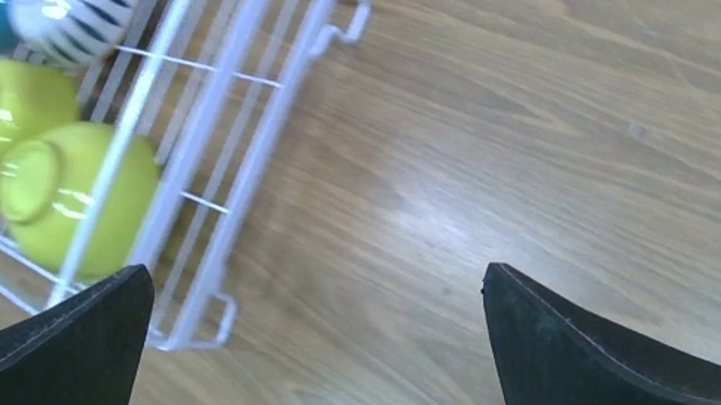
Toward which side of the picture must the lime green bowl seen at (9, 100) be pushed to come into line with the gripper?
Right.
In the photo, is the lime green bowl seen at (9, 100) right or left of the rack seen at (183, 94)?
Left.
